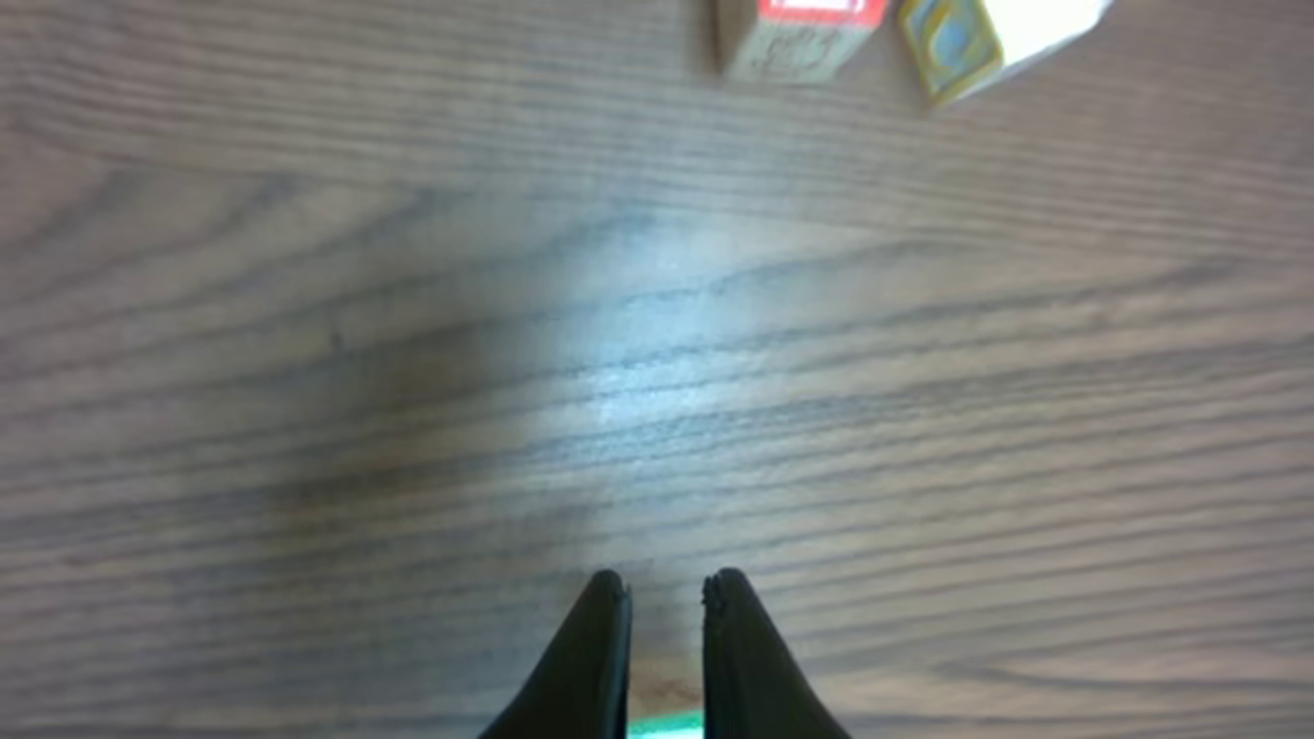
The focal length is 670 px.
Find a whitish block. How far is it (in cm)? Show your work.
Location: (791, 40)
Edges: (719, 41), (863, 41)
Size in pixels = 863 - 719 = 144 px
Actual size ≈ 3.5 cm
Distance from the camera = focal length * actual size / size in pixels = 670 * 3.5 / 144 = 16.3 cm
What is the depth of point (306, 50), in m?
0.155
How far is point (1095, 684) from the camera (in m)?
0.196
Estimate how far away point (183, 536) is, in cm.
14.7
